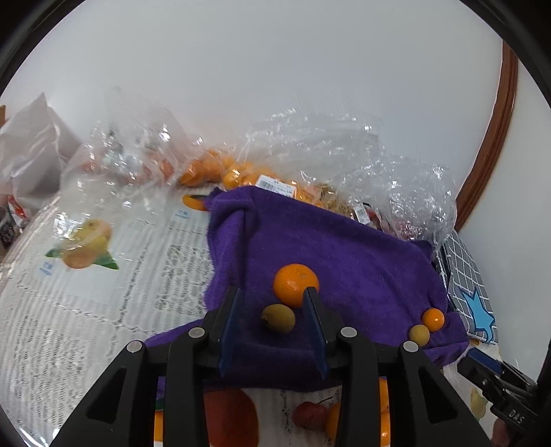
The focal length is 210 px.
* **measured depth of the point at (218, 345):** 7 centimeters.
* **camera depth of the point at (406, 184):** 34 centimeters.
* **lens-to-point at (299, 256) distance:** 24 centimeters.
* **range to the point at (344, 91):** 32 centimeters.
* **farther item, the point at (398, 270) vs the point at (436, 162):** The point at (436, 162).
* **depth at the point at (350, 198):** 34 centimeters.
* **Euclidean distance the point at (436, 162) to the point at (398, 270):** 38 centimeters.
